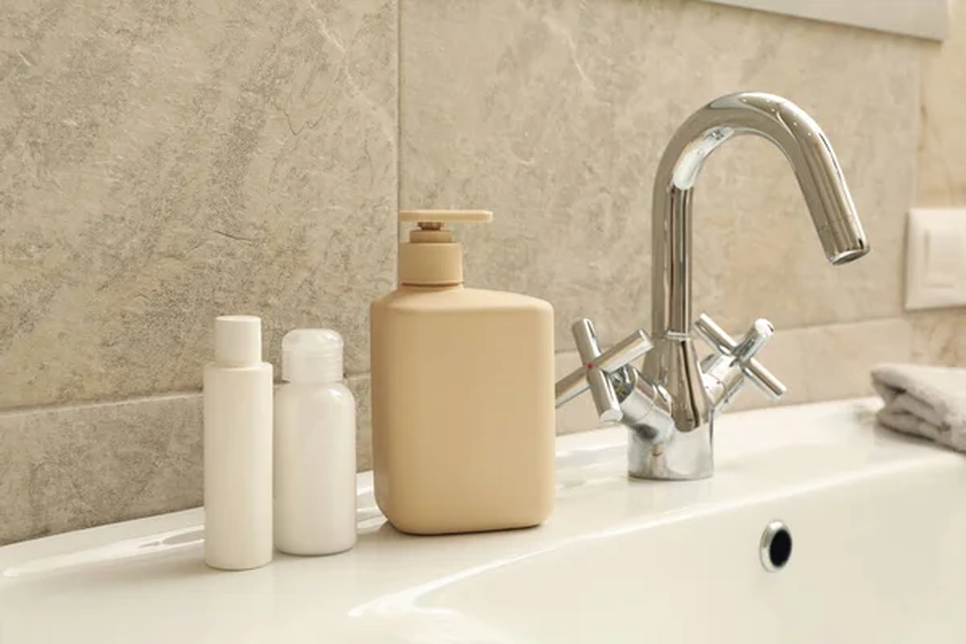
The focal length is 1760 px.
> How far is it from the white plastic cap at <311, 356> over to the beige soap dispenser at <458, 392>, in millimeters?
about 81 millimeters
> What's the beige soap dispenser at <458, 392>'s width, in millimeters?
about 95 millimeters
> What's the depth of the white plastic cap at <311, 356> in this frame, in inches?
about 35.5 inches
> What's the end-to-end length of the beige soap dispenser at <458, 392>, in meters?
about 0.171 meters
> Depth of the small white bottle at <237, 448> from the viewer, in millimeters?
about 880 millimeters
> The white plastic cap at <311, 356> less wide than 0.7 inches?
no
